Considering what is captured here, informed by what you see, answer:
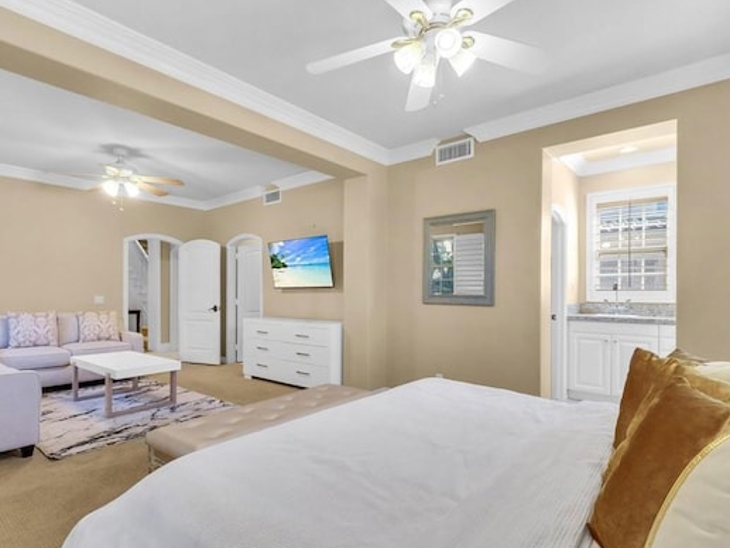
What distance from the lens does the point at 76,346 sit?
15.8ft

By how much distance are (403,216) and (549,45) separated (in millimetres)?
2188

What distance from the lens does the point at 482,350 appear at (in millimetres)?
3849

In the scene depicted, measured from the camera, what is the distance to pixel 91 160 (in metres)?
4.69

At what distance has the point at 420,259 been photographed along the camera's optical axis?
432cm

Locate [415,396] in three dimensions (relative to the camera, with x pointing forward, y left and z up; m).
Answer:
(2.08, -0.26, -0.63)

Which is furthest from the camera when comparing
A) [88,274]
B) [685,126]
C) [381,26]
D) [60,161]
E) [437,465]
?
[88,274]

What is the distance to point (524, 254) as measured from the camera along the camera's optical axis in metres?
3.63

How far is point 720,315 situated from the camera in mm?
2766

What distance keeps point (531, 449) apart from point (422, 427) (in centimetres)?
41

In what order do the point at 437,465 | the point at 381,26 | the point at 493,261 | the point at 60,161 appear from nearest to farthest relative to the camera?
the point at 437,465 → the point at 381,26 → the point at 493,261 → the point at 60,161

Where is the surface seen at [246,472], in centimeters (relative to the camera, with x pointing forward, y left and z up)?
(118, 35, -59)

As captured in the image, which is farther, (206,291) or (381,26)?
(206,291)

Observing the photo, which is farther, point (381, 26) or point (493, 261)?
point (493, 261)

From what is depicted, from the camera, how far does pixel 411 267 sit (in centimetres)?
439

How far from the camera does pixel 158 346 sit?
747 centimetres

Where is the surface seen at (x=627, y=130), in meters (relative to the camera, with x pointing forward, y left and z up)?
(3.14, -2.01, 1.10)

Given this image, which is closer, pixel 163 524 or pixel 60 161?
pixel 163 524

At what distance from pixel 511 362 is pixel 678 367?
98.0 inches

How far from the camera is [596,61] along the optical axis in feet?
9.07

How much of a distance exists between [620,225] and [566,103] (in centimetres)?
202

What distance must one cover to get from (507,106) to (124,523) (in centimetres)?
368

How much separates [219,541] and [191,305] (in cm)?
603
